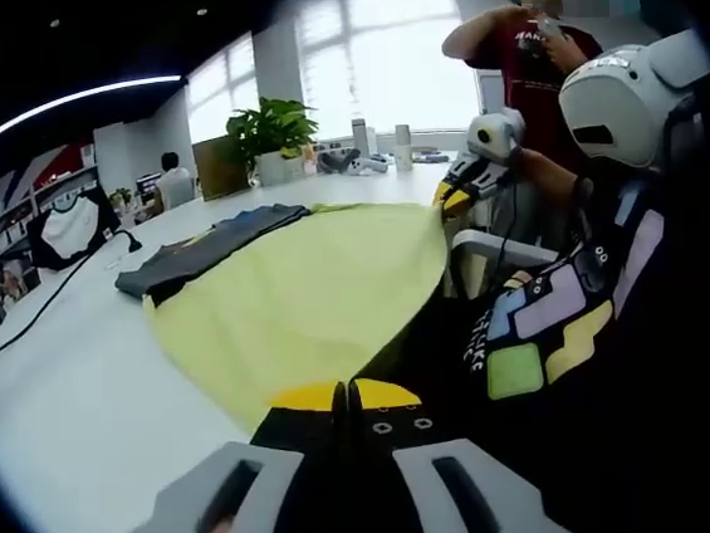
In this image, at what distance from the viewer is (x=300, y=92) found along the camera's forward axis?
2330 millimetres

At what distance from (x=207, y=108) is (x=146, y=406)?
168.93 inches

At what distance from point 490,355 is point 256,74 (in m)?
3.48

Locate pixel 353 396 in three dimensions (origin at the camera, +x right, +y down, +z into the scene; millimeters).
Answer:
(0, 51, 95)

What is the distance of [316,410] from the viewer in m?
0.08

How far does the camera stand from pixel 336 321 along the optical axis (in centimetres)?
17.2

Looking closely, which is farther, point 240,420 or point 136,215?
point 136,215

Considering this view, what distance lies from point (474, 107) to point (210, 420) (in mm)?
2516

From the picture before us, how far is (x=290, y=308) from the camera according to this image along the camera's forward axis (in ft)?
0.63

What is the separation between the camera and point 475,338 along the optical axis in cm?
21.7

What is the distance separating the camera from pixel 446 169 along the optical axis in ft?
2.62

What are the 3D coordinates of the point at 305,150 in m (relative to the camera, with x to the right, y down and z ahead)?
(-0.207, -0.493, 1.034)

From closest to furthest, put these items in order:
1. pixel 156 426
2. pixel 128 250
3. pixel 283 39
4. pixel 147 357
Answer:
pixel 156 426, pixel 147 357, pixel 128 250, pixel 283 39

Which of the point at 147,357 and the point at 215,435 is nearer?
the point at 215,435

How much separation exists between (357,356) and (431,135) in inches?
94.25

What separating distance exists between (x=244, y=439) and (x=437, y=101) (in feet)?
8.29

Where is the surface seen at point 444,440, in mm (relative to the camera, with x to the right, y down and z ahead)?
(26, 51, 62)

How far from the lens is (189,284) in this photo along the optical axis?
24.5 cm

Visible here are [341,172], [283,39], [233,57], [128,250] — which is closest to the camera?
[128,250]

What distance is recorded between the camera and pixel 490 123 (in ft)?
0.96

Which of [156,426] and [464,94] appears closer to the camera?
[156,426]

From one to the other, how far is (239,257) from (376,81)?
2487mm

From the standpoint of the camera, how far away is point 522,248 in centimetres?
40.5
